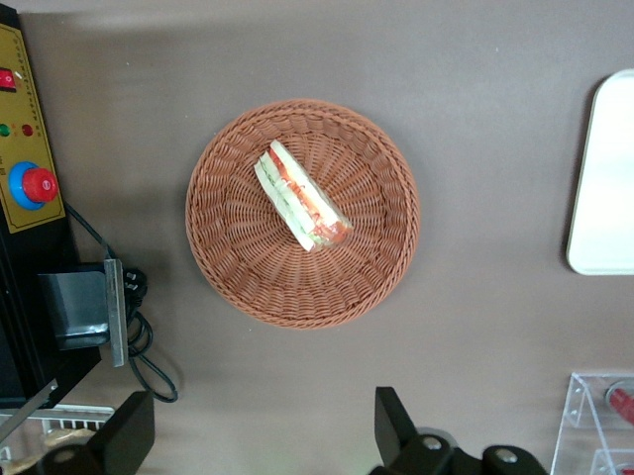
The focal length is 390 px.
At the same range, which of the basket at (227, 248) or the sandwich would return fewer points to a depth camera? the sandwich
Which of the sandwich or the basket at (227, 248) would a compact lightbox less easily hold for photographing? the basket
